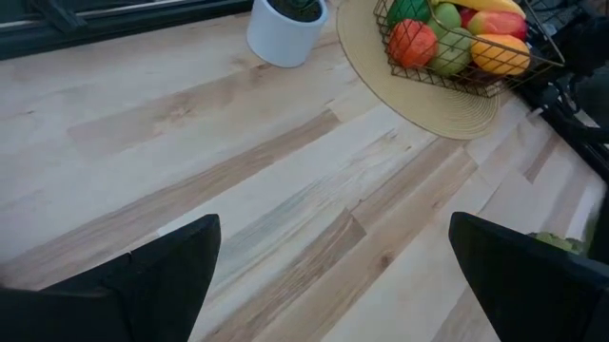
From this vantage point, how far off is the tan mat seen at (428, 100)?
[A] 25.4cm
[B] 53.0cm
B
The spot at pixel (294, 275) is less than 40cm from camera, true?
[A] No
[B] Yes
B
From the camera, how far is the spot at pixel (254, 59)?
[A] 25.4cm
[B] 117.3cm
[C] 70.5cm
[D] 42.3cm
D
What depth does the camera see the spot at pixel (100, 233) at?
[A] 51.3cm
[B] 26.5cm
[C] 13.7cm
B
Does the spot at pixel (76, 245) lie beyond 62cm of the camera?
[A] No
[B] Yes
A
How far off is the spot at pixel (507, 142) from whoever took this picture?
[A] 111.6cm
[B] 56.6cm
B
